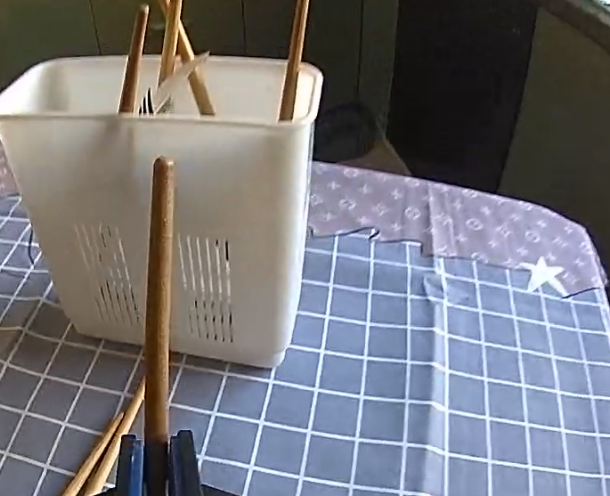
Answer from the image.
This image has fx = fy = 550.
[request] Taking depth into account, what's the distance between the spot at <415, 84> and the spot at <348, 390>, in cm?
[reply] Looks like 134.9 cm.
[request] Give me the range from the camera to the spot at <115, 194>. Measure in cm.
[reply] 23.1 cm from the camera.
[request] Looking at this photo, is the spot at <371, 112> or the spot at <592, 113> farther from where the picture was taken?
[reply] The spot at <371, 112> is farther.
